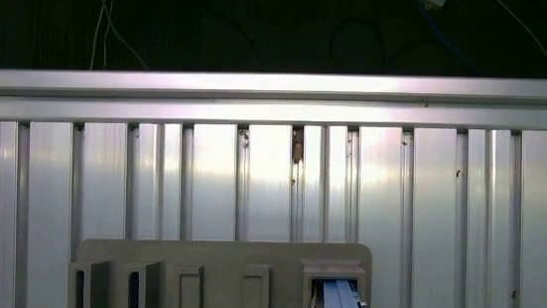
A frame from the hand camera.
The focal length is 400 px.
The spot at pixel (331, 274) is 0.044 m above the work surface.
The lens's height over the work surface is 0.285 m.
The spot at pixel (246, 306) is 0.015 m above the work surface.
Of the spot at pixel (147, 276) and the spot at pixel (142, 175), the spot at pixel (147, 276) is higher.
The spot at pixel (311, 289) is 0.043 m above the work surface.
